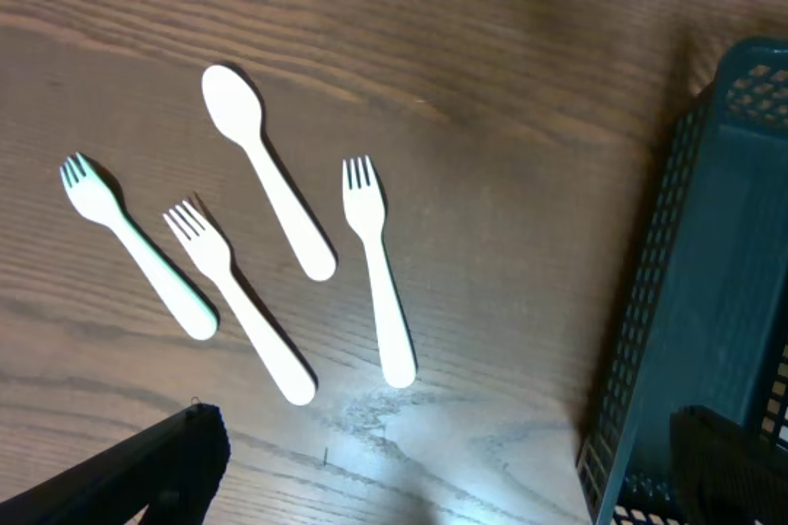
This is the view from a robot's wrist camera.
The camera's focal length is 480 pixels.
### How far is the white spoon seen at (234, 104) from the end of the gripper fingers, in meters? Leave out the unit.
0.300

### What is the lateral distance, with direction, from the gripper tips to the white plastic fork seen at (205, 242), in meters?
left: 0.163

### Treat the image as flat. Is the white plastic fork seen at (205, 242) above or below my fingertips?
above

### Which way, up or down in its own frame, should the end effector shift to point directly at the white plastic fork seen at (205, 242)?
down

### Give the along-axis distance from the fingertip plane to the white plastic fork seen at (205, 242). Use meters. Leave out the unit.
0.229

